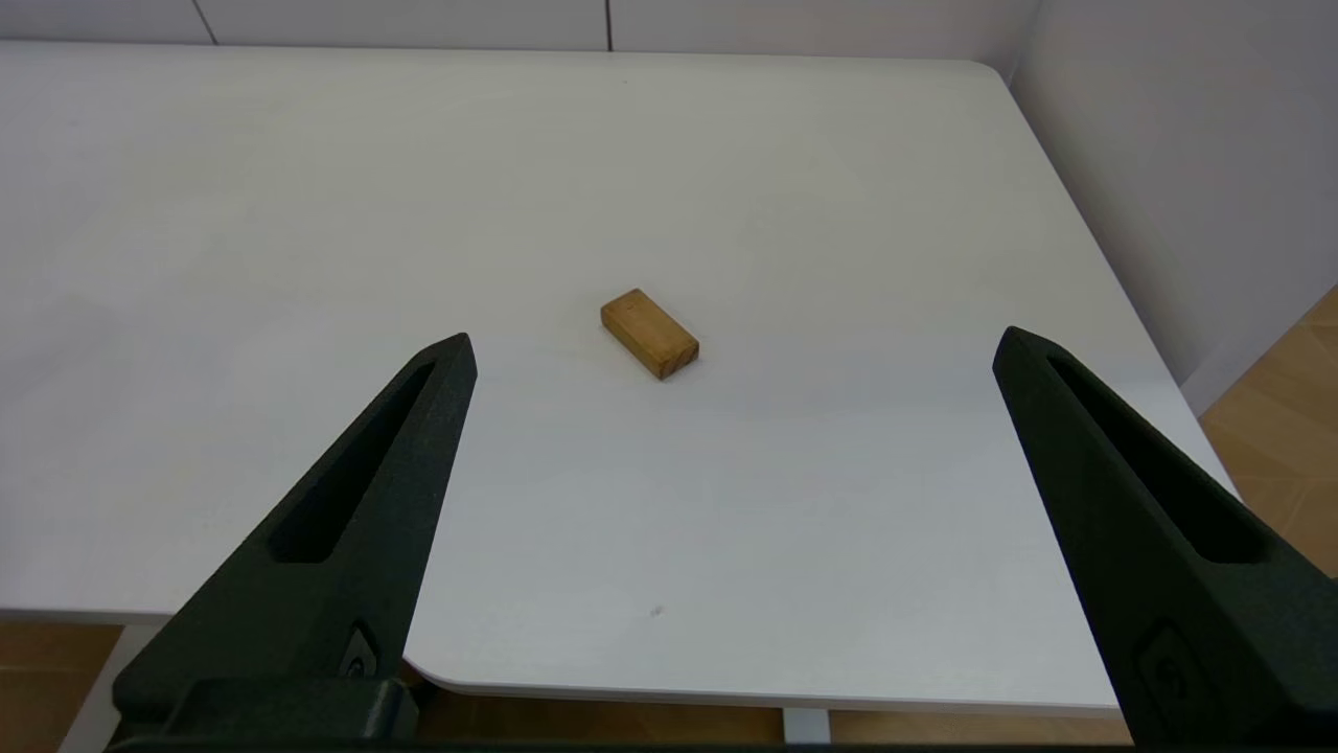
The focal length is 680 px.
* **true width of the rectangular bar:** 0.032 meters
